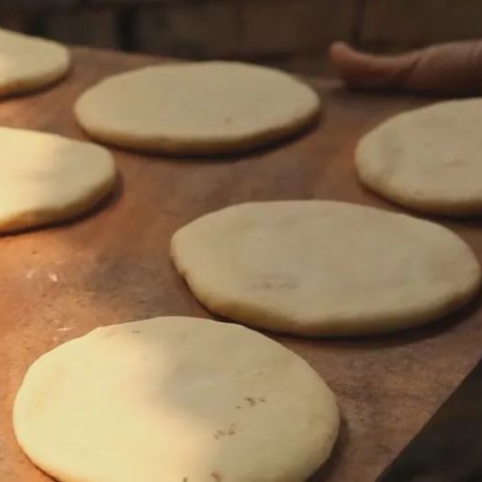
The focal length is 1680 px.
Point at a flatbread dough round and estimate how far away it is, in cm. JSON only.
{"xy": [323, 268], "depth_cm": 76.1}
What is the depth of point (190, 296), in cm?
76.4
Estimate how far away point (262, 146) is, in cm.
87.6
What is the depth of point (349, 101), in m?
0.921
